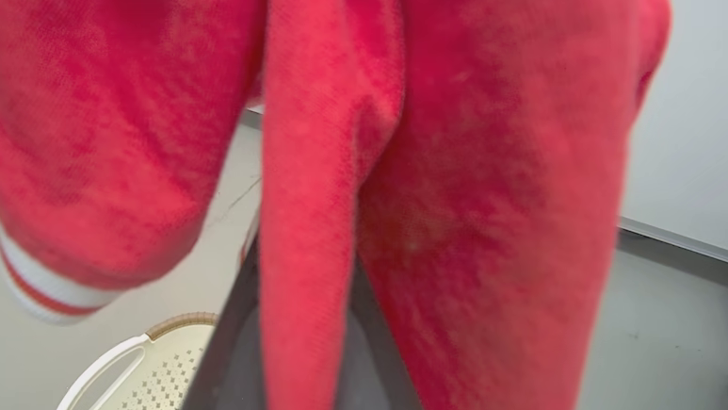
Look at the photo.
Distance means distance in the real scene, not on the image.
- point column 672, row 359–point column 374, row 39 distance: 71 cm
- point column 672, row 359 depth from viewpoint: 62 cm
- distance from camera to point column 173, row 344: 44 cm
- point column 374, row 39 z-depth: 7 cm
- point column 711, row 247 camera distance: 66 cm
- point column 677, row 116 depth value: 57 cm
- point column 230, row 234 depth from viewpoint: 72 cm
